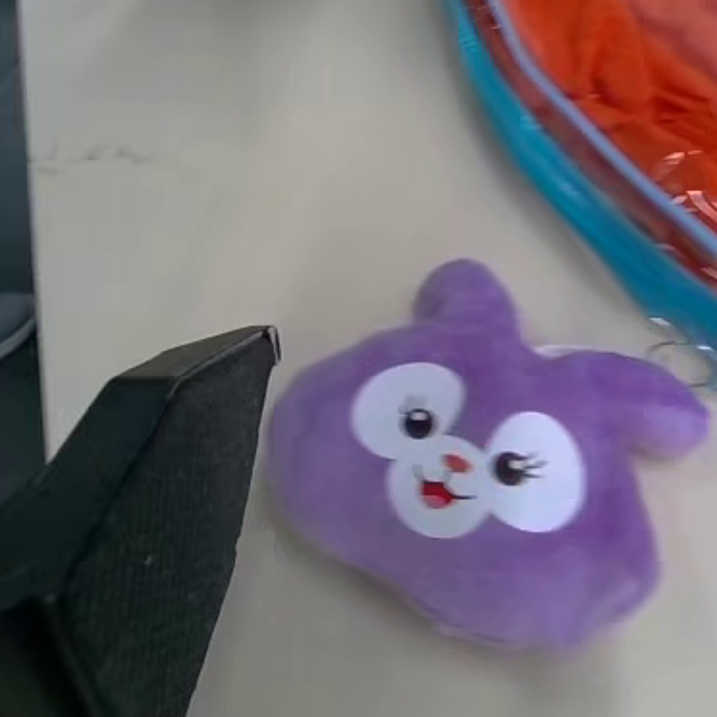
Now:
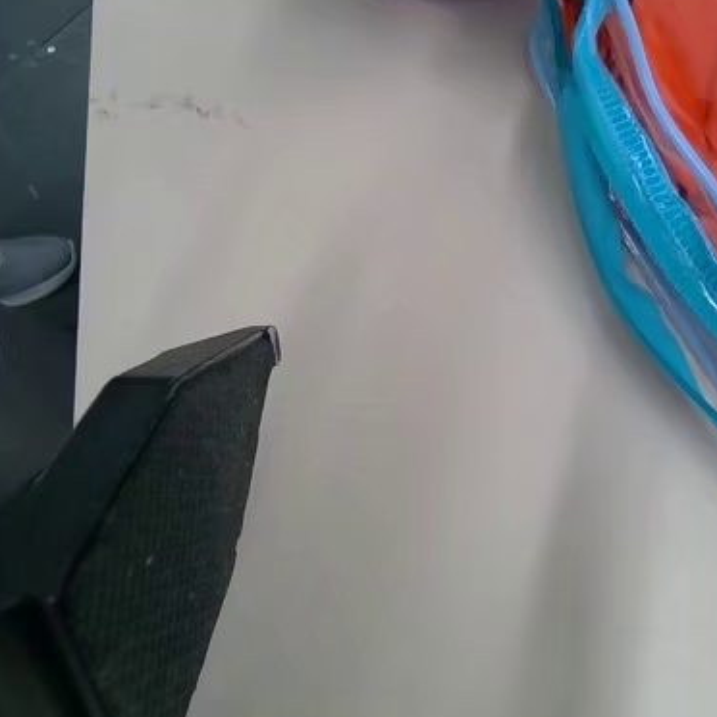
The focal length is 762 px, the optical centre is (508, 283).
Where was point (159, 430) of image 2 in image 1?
on the gripper
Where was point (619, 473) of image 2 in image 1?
hidden
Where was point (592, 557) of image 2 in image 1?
hidden
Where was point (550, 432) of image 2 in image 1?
hidden
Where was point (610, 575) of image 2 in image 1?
hidden
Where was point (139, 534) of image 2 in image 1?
on the gripper
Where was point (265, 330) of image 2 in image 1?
on the gripper
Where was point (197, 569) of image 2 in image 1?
on the gripper
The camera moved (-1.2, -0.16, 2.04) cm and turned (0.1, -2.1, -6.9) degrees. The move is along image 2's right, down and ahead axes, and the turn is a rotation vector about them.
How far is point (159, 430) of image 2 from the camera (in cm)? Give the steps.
Match in image 1: it moves with the camera, so can't triangulate
Estimated depth ≈ 6.8 cm
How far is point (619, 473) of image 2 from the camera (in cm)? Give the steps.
Match in image 1: hidden, so can't triangulate
Estimated depth ≈ 18.9 cm
